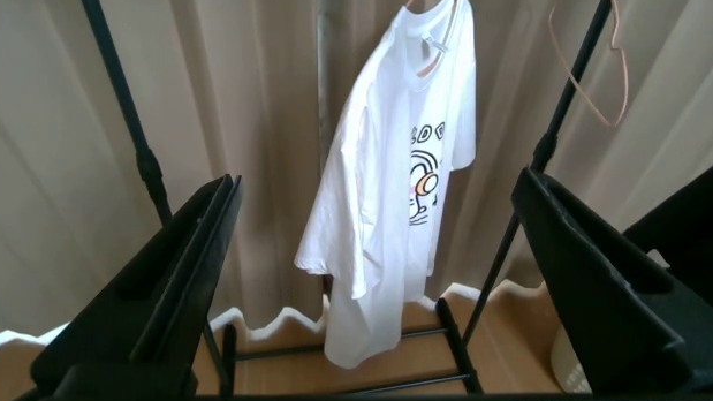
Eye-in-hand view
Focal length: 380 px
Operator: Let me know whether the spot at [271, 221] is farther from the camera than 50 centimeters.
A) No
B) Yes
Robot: B)
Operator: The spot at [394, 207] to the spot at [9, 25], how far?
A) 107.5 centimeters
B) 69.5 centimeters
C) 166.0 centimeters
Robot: B)
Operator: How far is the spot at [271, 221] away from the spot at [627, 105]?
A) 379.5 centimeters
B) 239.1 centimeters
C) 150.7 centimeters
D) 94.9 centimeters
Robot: D)
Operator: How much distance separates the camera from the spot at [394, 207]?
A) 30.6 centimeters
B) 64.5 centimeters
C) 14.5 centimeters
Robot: B)
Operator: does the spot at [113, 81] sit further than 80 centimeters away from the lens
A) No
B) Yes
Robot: A)
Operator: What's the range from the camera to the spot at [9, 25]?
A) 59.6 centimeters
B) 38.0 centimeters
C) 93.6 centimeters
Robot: A)
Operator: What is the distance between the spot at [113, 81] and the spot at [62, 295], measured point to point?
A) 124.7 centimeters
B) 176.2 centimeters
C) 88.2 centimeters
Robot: C)
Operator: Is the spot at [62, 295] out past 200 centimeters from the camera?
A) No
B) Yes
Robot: A)
